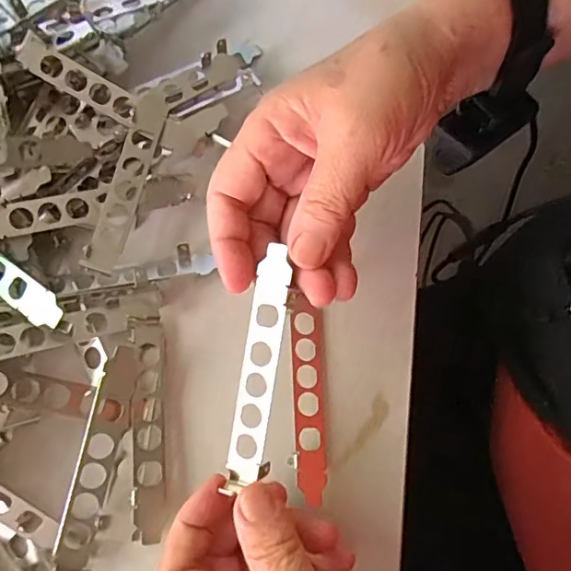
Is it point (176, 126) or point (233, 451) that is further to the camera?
point (176, 126)

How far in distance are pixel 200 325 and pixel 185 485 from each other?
90 mm

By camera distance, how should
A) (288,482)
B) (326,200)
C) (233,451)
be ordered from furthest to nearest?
(288,482) > (233,451) > (326,200)

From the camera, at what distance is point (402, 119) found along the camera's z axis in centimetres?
23.6

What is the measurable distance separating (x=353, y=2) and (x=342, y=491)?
1.060ft

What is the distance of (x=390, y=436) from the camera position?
0.307 meters

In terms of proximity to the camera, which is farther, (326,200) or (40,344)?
(40,344)

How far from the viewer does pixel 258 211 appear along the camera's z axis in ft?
0.905

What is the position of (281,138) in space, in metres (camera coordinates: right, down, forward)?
(-0.002, -0.070, 0.254)

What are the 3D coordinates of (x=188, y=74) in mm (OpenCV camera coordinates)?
(-64, -139, 351)

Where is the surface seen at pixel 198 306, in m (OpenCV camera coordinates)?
(-0.053, 0.013, 0.324)

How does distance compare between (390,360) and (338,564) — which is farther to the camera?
(390,360)

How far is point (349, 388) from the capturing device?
12.15 inches

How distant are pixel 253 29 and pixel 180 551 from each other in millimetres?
328

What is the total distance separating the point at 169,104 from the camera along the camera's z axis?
341 mm

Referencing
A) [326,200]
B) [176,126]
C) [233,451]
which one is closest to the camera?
[326,200]

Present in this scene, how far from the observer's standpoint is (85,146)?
12.98 inches

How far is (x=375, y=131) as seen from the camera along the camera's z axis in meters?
0.231

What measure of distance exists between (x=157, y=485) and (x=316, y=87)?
0.220 meters

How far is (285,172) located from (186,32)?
0.576ft

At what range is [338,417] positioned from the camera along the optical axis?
307 mm

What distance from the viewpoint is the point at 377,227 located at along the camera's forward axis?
348 millimetres

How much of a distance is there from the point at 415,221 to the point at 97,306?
202mm
